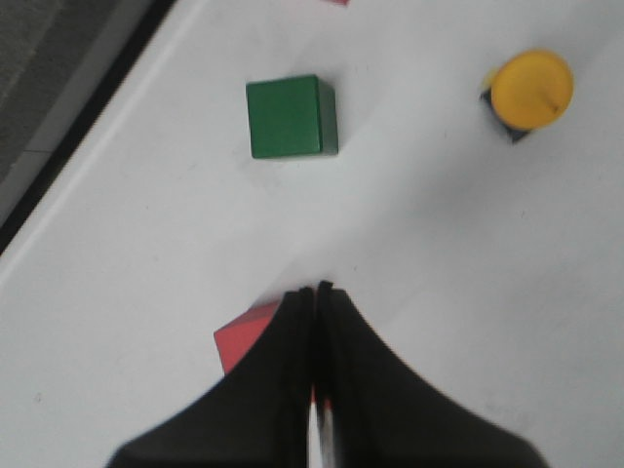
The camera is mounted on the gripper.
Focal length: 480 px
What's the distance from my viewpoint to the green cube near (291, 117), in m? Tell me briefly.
The distance from the camera to the green cube near (291, 117) is 0.267m.

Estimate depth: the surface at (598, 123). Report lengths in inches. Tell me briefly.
From where the picture was taken, the surface at (598, 123) is about 10.7in away.

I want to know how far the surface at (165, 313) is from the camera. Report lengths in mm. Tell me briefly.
The distance from the camera to the surface at (165, 313) is 369mm.

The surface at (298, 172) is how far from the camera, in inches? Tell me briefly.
Relative to the camera, the surface at (298, 172) sits at a depth of 12.9in.

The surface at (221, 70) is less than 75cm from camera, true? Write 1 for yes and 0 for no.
1

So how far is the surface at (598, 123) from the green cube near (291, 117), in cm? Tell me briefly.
A string stretched from the surface at (598, 123) to the green cube near (291, 117) would measure 17.3cm.

